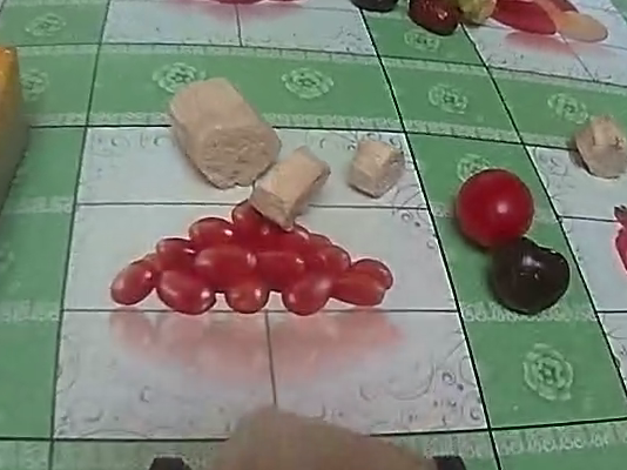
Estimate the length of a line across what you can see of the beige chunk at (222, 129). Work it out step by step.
Physical size ≈ 2.9 cm
Opposite edges: (189, 159), (250, 105)
Size in the image = √((250 − 189)² + (159 − 105)²) = 81 px
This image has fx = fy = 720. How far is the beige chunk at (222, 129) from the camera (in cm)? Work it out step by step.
Distance = focal length × physical size ÷ size in the image = 720 × 2.9 ÷ 81 = 25.8 cm
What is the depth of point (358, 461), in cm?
9.7
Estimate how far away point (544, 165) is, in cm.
31.0
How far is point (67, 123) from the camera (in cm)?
28.5
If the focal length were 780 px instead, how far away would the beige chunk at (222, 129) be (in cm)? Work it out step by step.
Distance = focal length × physical size ÷ size in the image = 780 × 2.9 ÷ 81 = 27.9 cm
